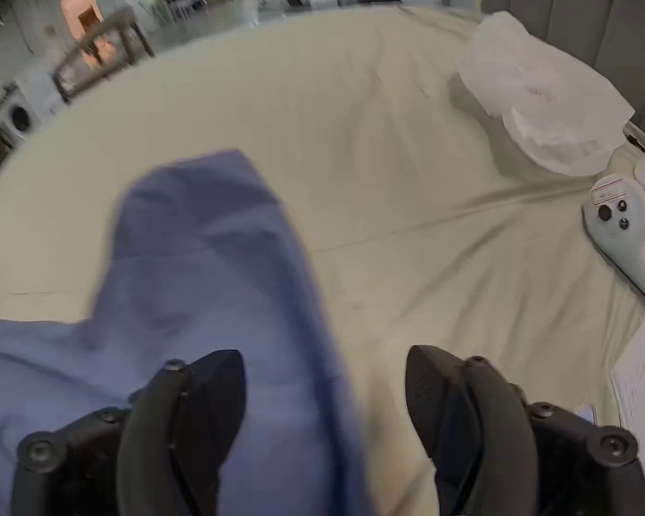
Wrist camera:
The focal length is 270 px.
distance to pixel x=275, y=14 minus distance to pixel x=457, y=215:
218.9 centimeters
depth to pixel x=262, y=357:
14.7 centimeters
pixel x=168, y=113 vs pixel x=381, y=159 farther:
Pixel x=168, y=113
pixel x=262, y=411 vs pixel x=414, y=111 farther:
Pixel x=414, y=111
